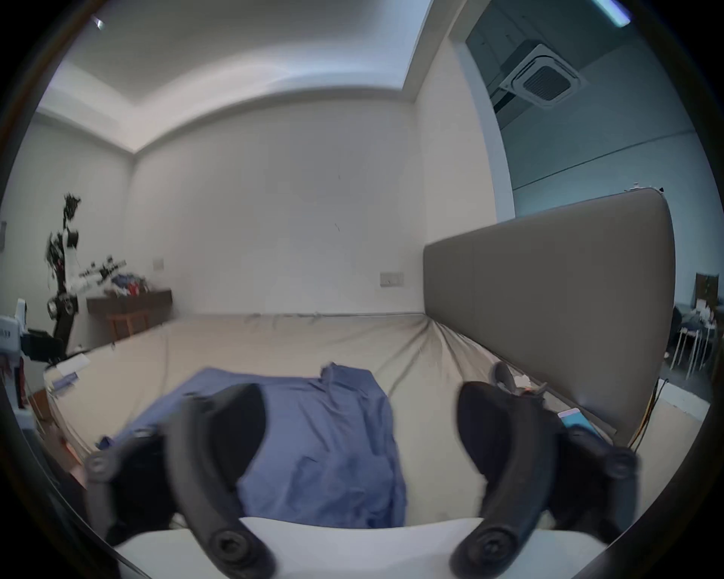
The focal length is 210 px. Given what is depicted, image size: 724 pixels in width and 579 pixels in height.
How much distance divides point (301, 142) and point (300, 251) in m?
0.953

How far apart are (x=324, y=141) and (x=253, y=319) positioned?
5.092 ft

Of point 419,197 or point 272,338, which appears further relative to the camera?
point 419,197

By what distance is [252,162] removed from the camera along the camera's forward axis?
4.817 ft

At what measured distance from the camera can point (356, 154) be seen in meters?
1.506

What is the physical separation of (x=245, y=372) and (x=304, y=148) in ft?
5.512

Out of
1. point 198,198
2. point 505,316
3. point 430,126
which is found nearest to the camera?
point 505,316

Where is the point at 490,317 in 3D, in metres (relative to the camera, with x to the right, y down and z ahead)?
(0.477, 0.102, 0.701)

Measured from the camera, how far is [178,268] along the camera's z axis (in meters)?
1.473

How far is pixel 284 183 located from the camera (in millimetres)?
1495

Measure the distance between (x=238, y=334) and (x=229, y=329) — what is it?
0.502 ft

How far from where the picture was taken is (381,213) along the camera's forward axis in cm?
153.9

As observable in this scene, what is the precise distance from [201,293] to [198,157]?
135.1cm

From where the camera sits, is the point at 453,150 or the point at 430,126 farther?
the point at 430,126

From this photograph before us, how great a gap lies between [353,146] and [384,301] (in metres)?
1.284

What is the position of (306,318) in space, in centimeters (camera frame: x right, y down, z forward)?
(-40.7, 21.2, 153.9)

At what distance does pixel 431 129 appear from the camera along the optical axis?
49.61 inches

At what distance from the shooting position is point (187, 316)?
1498 mm

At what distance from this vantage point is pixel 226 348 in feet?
3.050

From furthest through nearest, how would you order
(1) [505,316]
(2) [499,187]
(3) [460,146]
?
1. (3) [460,146]
2. (2) [499,187]
3. (1) [505,316]

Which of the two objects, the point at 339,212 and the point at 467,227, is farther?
the point at 339,212

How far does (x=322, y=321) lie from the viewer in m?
1.520

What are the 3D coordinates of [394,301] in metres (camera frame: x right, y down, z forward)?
(0.239, 0.087, 1.568)
